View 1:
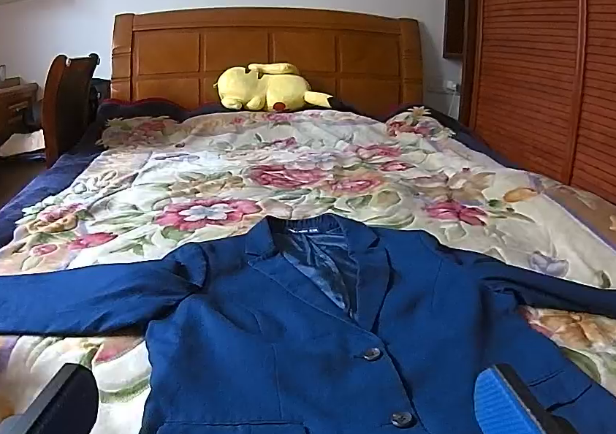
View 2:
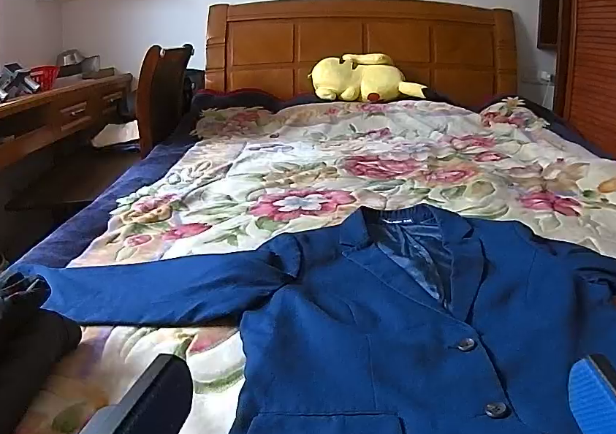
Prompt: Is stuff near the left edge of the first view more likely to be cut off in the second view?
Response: no

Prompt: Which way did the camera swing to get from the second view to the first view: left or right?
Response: right

